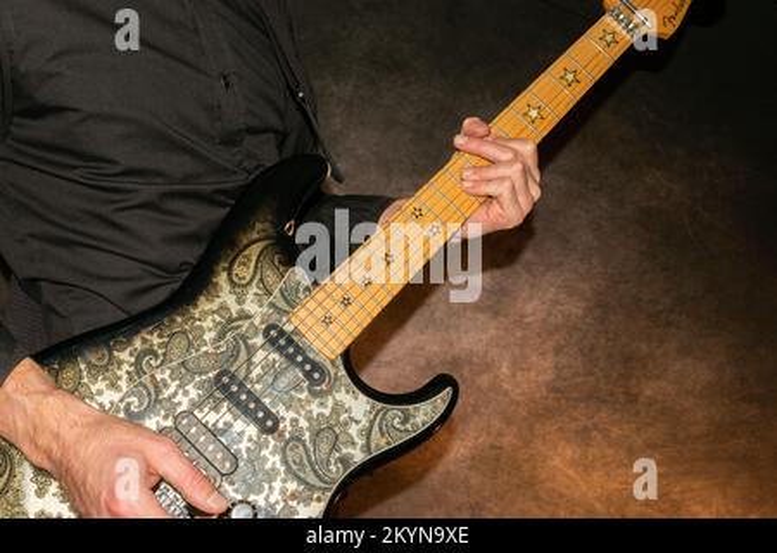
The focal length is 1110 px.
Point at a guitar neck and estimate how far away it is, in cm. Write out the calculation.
Position in the image: (448, 201)
Endpoints: (309, 339), (620, 28)
Size in pixels = √((620 - 309)² + (339 - 28)²) = 440 px
Actual size ≈ 46.0 cm
Depth = focal length × actual size / size in pixels = 1110 × 46.0 / 440 = 116.0 cm
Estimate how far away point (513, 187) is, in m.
1.19
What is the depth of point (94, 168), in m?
1.17
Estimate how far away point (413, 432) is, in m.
1.11
